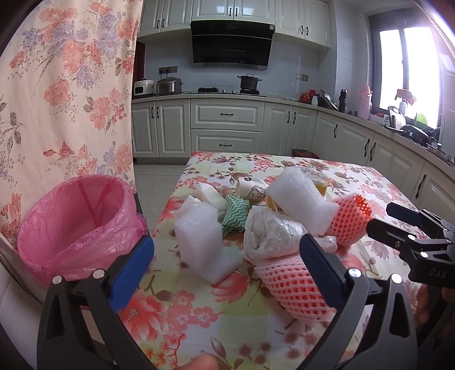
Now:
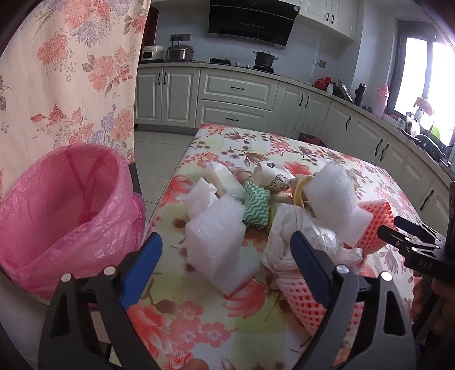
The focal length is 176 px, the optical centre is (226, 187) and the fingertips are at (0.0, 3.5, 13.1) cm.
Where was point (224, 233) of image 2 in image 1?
[202, 229]
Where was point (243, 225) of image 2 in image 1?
[220, 225]
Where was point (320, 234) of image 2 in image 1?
[283, 224]
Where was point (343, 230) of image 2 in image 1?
[310, 221]
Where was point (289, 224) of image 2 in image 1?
[257, 221]
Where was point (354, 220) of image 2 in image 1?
[320, 211]
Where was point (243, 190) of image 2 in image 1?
[225, 202]
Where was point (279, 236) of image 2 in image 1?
[250, 231]
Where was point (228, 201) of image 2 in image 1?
[205, 206]
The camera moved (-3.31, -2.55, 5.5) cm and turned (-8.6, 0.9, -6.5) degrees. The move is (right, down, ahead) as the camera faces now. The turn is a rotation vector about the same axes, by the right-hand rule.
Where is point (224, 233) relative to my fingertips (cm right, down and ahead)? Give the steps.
Match in image 1: (202, 229)
Lens distortion: small
Corrected for the turn = (202, 229) rotated by (8.6, -0.9, 6.5) degrees = (197, 199)
Parallax in y = 199 - 233 = -34 px
Pixels from centre = 199 - 187 = 12 px
Depth = (focal length × move down - pixels from centre × move ahead) / parallax = (176 × (-2.55) - 12 × 5.5) / (-34) = (-448.8 - 66) / (-34) = -514.8 / (-34) = 15.1 cm
Right of the camera = (x - centre x) × depth / focal length = (224 - 226) × 15.1 / 176 = -0.2 cm
Down from the camera = (y - centre y) × depth / focal length = (233 - 187) × 15.1 / 176 = 3.9 cm
From the fingertips = (right, down, depth) - fingertips = (-0.2, 3.9, 15.1) - (0.0, 3.5, 13.1) = (-0.2, 0.4, 2.0) cm
Between the fingers? no
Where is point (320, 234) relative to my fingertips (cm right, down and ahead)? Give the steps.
Match in image 1: (283, 224)
Lens distortion: too large to triangulate
Depth by eye ≈ 15.4 cm
Right of the camera ≈ 9.5 cm
Down from the camera ≈ 4.7 cm
From the fingertips = (right, down, depth) - fingertips = (9.5, 4.7, 15.4) - (0.0, 3.5, 13.1) = (9.5, 1.2, 2.3) cm
Between the fingers? no
